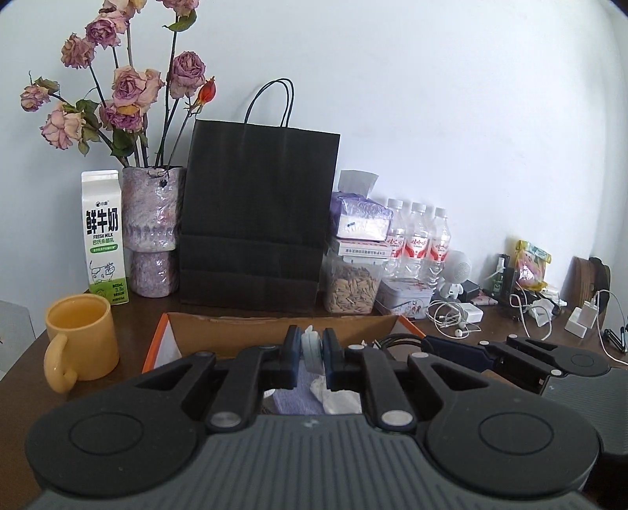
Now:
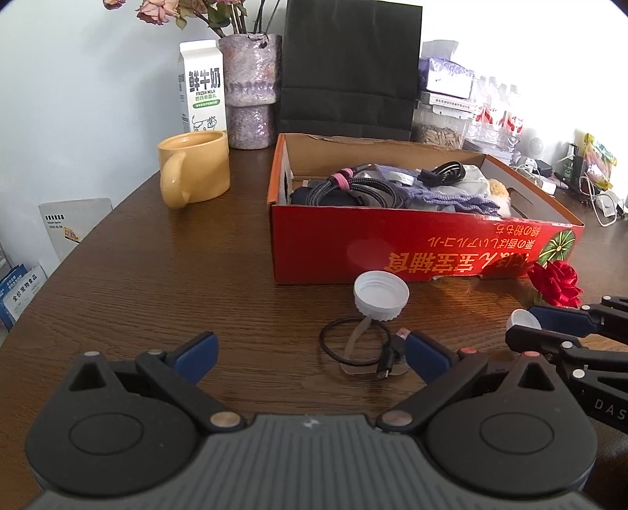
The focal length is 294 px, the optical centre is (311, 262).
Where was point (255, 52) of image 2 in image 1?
[154, 191]
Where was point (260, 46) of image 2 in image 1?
[160, 184]
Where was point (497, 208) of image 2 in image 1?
hidden
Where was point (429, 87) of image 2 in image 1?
[339, 234]
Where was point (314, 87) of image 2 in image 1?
[214, 235]
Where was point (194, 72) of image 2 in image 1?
[91, 212]
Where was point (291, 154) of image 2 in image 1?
[177, 334]
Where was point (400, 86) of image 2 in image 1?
[308, 233]
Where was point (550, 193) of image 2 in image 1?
[476, 323]
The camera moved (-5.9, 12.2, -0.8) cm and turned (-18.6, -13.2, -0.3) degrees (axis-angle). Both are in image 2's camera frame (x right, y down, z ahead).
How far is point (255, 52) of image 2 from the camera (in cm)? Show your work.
Same point in image 1: (154, 191)
Lens distortion: too large to triangulate
Depth by eye ≈ 42.5 cm
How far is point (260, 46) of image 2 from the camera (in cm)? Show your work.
Same point in image 1: (160, 184)
Lens distortion: too large to triangulate
Depth by eye ≈ 41.8 cm
